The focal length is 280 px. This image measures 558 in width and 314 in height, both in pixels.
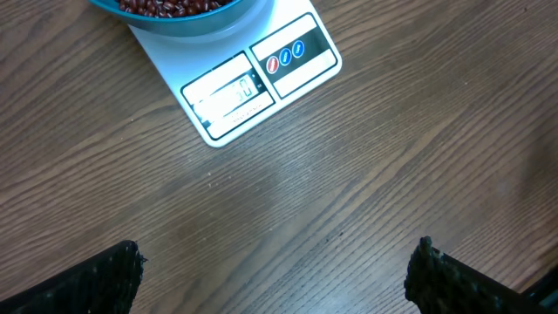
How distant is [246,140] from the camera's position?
0.276 meters

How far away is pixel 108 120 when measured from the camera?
0.859ft

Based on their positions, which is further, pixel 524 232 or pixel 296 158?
pixel 524 232

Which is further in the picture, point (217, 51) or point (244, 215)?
point (244, 215)

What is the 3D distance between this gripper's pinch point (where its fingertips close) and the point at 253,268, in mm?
196

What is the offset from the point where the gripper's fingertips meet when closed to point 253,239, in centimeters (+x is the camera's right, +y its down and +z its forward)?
(-2.5, 4.5, 18.0)

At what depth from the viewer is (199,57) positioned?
0.821 feet

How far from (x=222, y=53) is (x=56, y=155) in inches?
7.02

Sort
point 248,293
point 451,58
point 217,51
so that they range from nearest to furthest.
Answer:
point 217,51
point 248,293
point 451,58

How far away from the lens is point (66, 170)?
257mm

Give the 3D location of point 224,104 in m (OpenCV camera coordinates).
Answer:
(-0.050, -0.049, 0.257)

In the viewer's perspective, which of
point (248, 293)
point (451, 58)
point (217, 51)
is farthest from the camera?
point (451, 58)

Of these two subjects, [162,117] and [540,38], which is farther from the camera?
[540,38]

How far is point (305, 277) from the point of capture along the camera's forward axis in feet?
0.921

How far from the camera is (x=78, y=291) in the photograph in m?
0.066

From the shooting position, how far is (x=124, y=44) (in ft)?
0.868

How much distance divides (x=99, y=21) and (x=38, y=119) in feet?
0.347

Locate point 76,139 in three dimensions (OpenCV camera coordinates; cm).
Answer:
(-18.7, -1.7, 25.8)

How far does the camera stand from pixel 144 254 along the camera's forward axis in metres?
0.263

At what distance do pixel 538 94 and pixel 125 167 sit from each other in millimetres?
444

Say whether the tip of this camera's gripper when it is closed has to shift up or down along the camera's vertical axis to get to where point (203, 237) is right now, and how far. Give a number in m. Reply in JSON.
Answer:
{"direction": "down", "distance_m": 0.042}

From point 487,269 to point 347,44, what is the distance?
0.930 feet

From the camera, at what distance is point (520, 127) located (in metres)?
0.311

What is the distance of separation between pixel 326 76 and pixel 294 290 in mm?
212

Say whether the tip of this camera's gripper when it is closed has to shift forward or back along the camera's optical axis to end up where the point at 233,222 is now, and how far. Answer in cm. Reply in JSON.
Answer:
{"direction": "forward", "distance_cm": 17.8}

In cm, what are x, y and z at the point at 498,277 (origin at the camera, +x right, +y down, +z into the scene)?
(23.8, 13.0, 30.5)

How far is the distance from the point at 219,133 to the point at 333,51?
5.27 inches
